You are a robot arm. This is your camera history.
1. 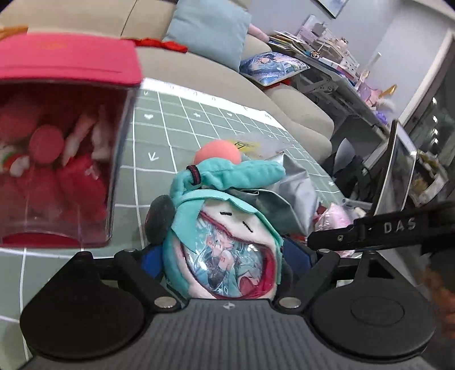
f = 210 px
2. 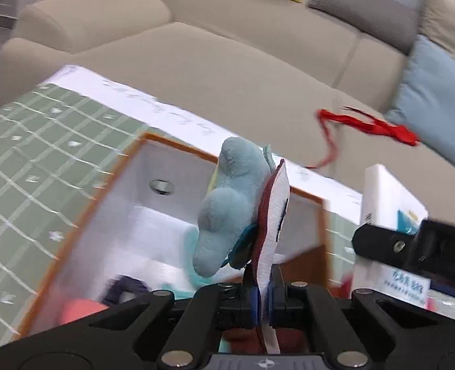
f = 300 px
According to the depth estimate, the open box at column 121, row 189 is 28 centimetres from the camera.
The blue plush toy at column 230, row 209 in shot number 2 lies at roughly 11 centimetres from the camera.
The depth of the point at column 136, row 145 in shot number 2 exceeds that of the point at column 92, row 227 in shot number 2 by 6 centimetres.
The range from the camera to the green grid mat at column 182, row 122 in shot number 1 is 32 centimetres.
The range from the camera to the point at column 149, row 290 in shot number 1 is 6 centimetres.
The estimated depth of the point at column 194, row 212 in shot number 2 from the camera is 36 centimetres.
